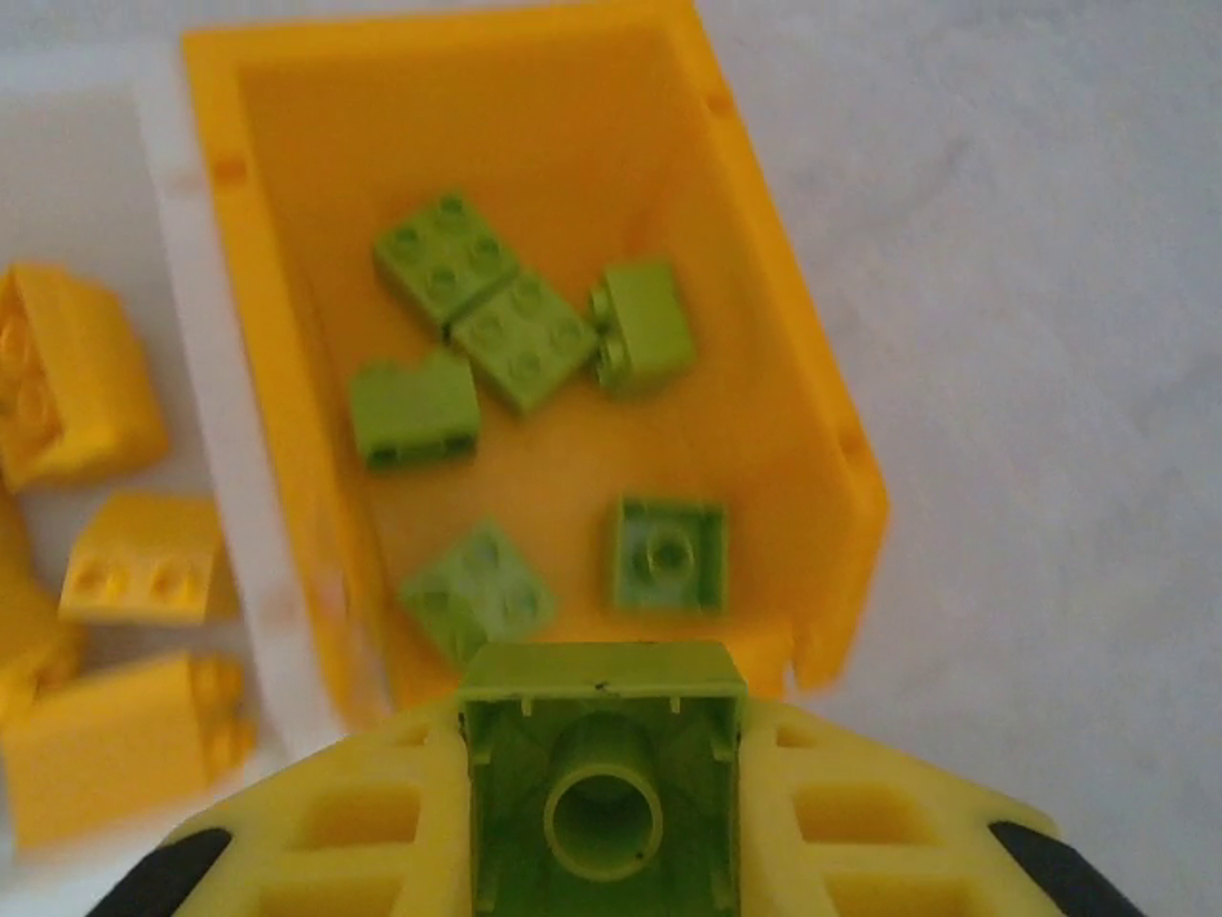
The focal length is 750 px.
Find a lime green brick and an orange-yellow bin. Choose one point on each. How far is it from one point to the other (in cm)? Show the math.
Lime green brick: at (443, 258), depth: about 21.1 cm
Orange-yellow bin: at (583, 119), depth: about 19.4 cm
Offset in the image plane: about 5.1 cm
Depth offset = 21.1 - 19.4 = 1.7 cm
Straight-line distance = sqrt(offset in the image plane^2 + depth offset^2) = sqrt(5.1^2 + 1.7^2) = 5.4 cm
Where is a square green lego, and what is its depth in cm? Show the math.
Pixel: (600, 744)
Edges: (470, 779), (737, 779)
Apparent span = 737 - 470 = 267 px
Actual span: about 2.6 cm
Distance = focal length * actual span / apparent span = 750 * 2.6 / 267 = 7.3 cm
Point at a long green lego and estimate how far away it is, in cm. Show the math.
Pixel: (646, 348)
Edges: (600, 330), (688, 323)
Apparent span = sqrt((688 - 600)^2 + (330 - 323)^2) = 88 px
Actual span: about 2.5 cm
Distance = focal length * actual span / apparent span = 750 * 2.5 / 88 = 21.3 cm
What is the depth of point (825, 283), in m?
0.265
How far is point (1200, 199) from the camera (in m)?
0.311
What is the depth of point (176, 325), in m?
0.215
